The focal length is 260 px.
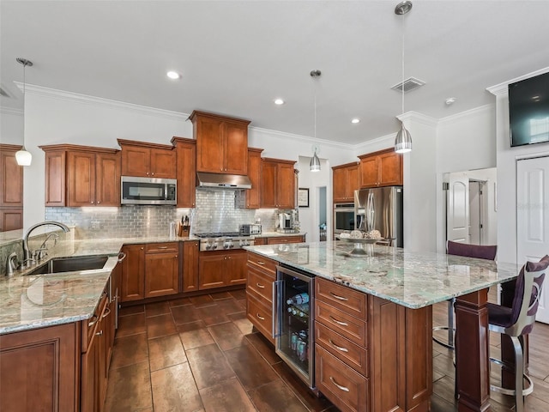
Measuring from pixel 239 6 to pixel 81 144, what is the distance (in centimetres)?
320

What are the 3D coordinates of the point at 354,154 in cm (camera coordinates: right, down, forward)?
(203, -131, 655)

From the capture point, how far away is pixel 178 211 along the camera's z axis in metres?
4.44

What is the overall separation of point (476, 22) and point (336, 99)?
1.80 metres

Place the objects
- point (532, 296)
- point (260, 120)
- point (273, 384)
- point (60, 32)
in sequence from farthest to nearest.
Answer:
point (260, 120), point (60, 32), point (273, 384), point (532, 296)

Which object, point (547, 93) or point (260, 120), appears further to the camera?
point (260, 120)

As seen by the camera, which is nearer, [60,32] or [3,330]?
[3,330]

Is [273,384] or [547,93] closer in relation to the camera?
[273,384]

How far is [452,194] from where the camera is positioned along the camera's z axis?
15.4 feet

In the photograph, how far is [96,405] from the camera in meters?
1.41

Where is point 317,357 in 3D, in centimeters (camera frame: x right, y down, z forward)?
(30, 106, 182)

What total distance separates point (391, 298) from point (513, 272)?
1246 mm

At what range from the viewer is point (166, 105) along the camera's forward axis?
407 cm

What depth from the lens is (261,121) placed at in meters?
4.81

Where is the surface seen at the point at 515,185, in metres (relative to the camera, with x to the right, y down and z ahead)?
(3.07, -0.26, 3.29)

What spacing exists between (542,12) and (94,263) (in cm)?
459

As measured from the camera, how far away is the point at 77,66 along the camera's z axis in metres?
2.97

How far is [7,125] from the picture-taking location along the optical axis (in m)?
4.21

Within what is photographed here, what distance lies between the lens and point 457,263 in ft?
7.05

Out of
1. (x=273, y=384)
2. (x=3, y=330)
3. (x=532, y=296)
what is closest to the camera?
(x=3, y=330)

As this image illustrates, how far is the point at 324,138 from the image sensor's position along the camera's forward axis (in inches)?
237

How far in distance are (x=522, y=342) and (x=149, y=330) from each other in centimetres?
343

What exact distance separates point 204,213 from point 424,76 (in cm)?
382
